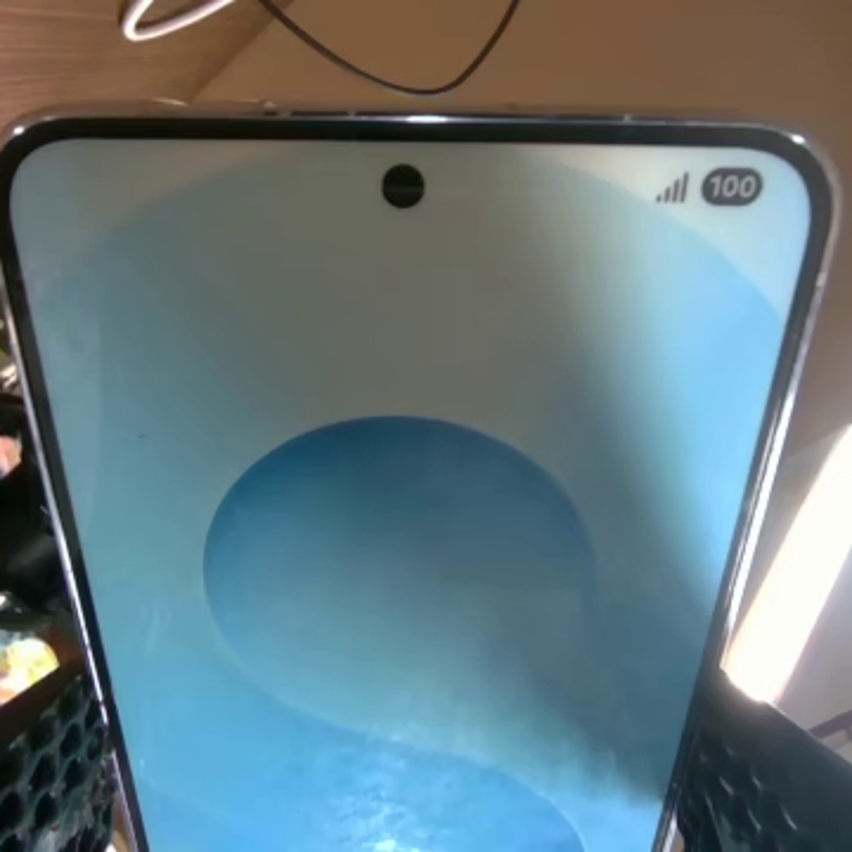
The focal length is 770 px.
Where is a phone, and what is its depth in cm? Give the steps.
Position in the image: (408, 339)
Edge pixels: (48, 482), (767, 482)
Apparent size = 767 - 48 = 719 px
Real size: about 7.1 cm
Distance from the camera = focal length * real size / apparent size = 770 * 7.1 / 719 = 7.6 cm
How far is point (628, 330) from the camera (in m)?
0.069
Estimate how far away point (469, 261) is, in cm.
6.7
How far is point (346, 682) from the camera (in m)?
0.088
